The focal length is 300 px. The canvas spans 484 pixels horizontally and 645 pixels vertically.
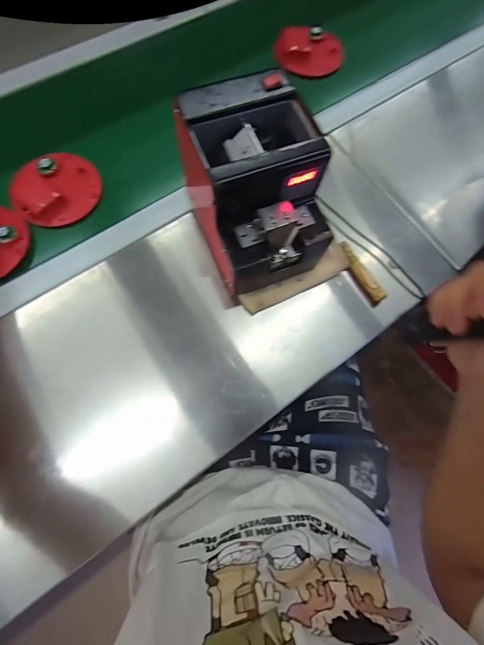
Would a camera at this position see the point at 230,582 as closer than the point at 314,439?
Yes

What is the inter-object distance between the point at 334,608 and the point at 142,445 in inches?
19.68

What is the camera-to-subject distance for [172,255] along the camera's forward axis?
74.3 centimetres

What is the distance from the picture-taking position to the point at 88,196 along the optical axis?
1.423 ft

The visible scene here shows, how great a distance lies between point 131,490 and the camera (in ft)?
1.996

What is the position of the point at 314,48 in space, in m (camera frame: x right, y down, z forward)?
(0.129, -0.488, 0.529)

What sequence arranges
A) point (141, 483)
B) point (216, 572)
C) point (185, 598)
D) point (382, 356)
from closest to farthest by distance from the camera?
point (185, 598) → point (216, 572) → point (141, 483) → point (382, 356)

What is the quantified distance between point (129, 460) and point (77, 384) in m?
0.198

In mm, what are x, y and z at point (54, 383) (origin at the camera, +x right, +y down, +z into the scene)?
(-321, 104, 509)

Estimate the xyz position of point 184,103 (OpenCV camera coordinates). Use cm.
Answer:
(-5.7, -21.6, 29.3)

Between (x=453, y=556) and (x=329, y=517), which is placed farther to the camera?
(x=329, y=517)

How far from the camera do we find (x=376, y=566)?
1.088ft

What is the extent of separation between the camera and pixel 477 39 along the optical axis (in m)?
0.639

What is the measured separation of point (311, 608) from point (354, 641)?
3.8 centimetres

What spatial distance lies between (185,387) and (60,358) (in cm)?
32.3

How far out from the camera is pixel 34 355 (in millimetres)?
471

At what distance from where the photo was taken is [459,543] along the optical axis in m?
0.301

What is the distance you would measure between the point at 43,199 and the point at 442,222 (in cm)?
99.0

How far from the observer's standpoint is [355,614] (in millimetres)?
261

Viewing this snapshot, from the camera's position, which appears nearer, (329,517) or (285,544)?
(285,544)

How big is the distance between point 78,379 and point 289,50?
0.702 m

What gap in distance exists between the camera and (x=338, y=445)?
501 millimetres

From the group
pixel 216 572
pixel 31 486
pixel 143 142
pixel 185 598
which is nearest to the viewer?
pixel 185 598
